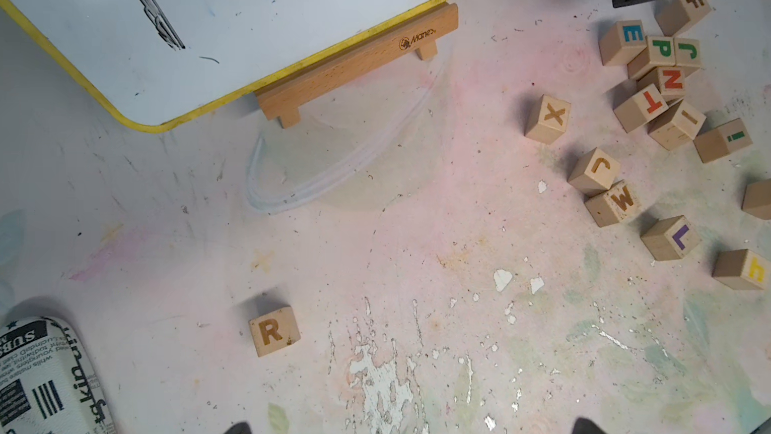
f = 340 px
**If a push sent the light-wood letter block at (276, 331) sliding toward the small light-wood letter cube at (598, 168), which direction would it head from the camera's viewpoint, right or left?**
right

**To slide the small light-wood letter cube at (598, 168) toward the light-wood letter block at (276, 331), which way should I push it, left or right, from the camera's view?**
left

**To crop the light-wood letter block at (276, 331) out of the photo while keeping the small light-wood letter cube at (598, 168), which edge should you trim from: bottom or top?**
bottom

